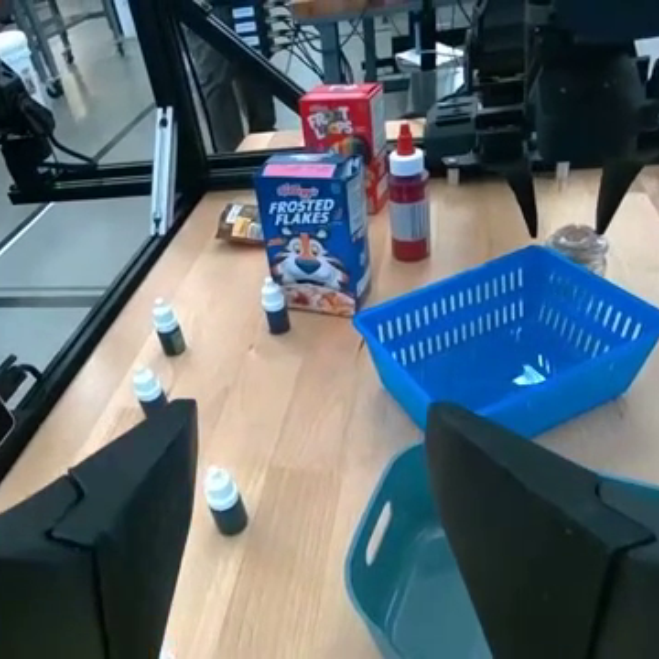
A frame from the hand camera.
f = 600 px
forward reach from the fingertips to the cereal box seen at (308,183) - 341 mm
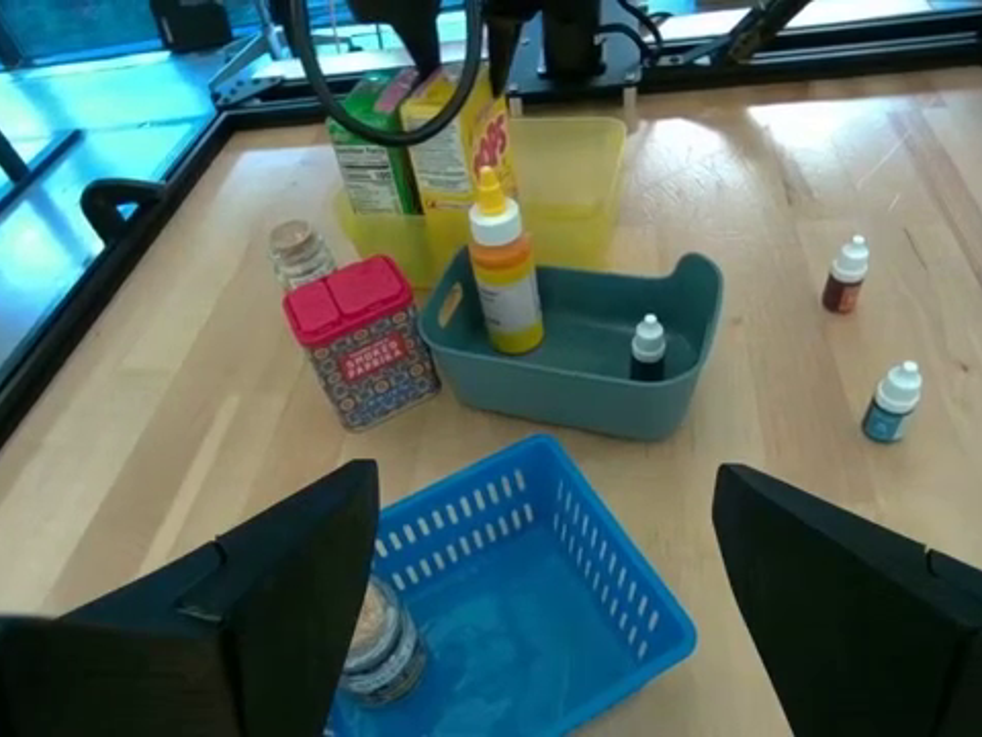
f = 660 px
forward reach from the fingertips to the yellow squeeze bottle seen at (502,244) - 264 mm
